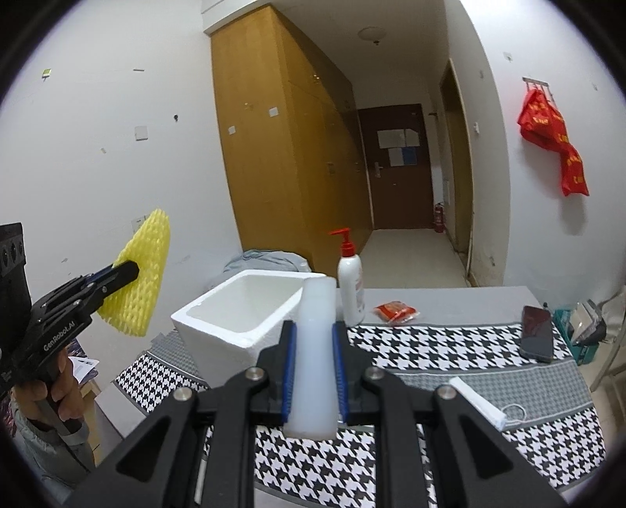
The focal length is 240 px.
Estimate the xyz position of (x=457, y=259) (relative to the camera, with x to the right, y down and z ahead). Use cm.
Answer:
(165.4, -7.4, 240.3)

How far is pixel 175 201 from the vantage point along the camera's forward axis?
1254 mm

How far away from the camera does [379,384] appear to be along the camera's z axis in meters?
0.07

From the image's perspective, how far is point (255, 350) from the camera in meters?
0.23

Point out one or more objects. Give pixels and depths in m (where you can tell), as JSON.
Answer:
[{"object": "translucent white foam cylinder", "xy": [315, 352], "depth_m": 0.108}, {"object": "white styrofoam box", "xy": [235, 317], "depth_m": 0.404}, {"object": "grey band", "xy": [547, 390]}, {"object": "grey tabletop", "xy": [450, 297], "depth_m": 0.505}]

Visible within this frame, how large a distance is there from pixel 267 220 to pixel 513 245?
1.62 meters

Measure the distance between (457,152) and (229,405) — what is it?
114.36 inches

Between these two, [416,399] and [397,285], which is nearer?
[416,399]

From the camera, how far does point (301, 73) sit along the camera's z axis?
1.47m

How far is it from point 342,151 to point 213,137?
4.691 feet

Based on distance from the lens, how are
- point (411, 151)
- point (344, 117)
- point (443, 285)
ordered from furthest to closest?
point (411, 151) > point (344, 117) > point (443, 285)

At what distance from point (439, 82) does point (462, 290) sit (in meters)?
2.80

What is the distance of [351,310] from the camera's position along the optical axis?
474 millimetres

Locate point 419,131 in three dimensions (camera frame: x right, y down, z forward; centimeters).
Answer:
(164.2, -209.9, 303.6)

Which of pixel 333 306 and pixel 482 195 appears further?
pixel 482 195

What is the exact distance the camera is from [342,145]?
2.43 meters

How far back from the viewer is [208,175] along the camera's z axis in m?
1.49

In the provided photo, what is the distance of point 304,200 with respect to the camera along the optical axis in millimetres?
1571
